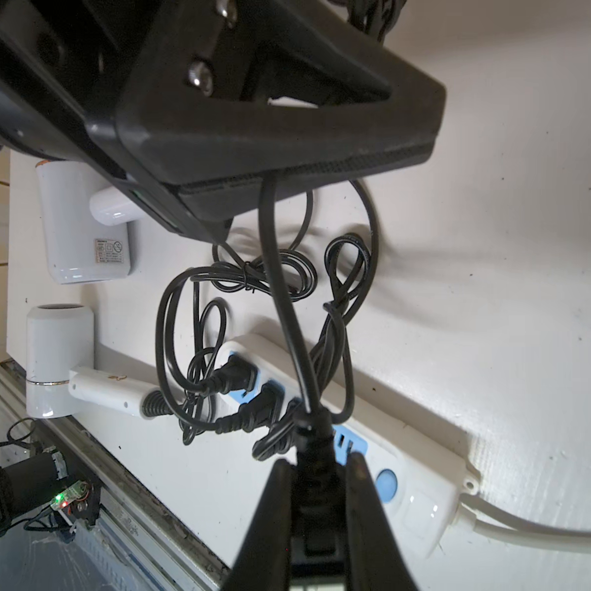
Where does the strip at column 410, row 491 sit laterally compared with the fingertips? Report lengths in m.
right 0.055 m
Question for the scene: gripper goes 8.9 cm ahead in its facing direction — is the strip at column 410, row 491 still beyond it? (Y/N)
N
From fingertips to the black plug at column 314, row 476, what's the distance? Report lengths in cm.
~0.8 cm
